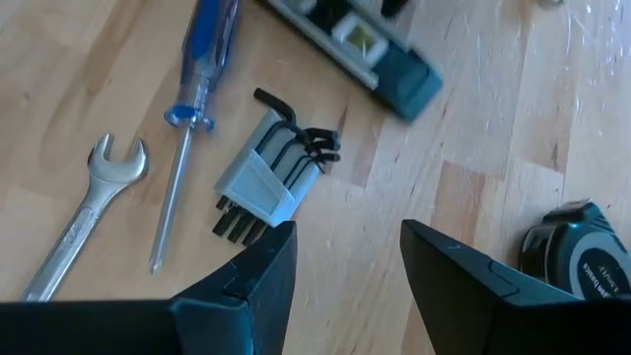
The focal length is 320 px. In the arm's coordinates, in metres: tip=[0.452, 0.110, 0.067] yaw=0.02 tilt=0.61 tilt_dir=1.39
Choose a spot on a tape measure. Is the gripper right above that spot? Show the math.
Tape measure: at (578, 246)
Where the gripper would land: (321, 242)
Gap right in the picture ≈ 0.133 m
Gap up in the picture ≈ -0.003 m
Picture right, in the arm's axes = (cos(yaw), sin(yaw)) = (cos(0.02), sin(0.02)) = (1.000, 0.020)
Picture up, in the arm's axes = (-sin(yaw), cos(yaw)) = (-0.020, 1.000)
Move = gap right × picture right + gap up × picture up = 0.133 × (1.000, 0.020) + (-0.003) × (-0.020, 1.000) = (0.133, 0.000) m
Target = tip + move = (0.452, 0.110) + (0.133, 0.000) = (0.585, 0.110) m
Distance to move = √(0.133² + 0.000²) = 0.133 m
Lined up (within 0.02 m)? 0.133 ≥ 0.02, so no
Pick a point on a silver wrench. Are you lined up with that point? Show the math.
Silver wrench: at (94, 201)
Where the gripper would land: (321, 242)
Gap right in the picture ≈ -0.120 m
Gap up in the picture ≈ 0.018 m
Picture right, in the arm's axes = (cos(yaw), sin(yaw)) = (cos(0.02), sin(0.02)) = (1.000, 0.020)
Picture up, in the arm's axes = (-sin(yaw), cos(yaw)) = (-0.020, 1.000)
Move = gap right × picture right + gap up × picture up = -0.120 × (1.000, 0.020) + 0.018 × (-0.020, 1.000) = (-0.120, 0.016) m
Target = tip + move = (0.452, 0.110) + (-0.120, 0.016) = (0.332, 0.126) m
Distance to move = √((-0.120)² + 0.016²) = 0.121 m
Lined up (within 0.02 m)? 0.121 ≥ 0.02, so no
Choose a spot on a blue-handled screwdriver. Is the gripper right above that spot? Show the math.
Blue-handled screwdriver: at (202, 54)
Where the gripper would land: (321, 242)
Gap right in the picture ≈ -0.069 m
Gap up in the picture ≈ 0.097 m
Picture right, in the arm's axes = (cos(yaw), sin(yaw)) = (cos(0.02), sin(0.02)) = (1.000, 0.020)
Picture up, in the arm's axes = (-sin(yaw), cos(yaw)) = (-0.020, 1.000)
Move = gap right × picture right + gap up × picture up = -0.069 × (1.000, 0.020) + 0.097 × (-0.020, 1.000) = (-0.071, 0.096) m
Target = tip + move = (0.452, 0.110) + (-0.071, 0.096) = (0.381, 0.206) m
Distance to move = √((-0.071)² + 0.096²) = 0.119 m
Lined up (within 0.02 m)? 0.119 ≥ 0.02, so no
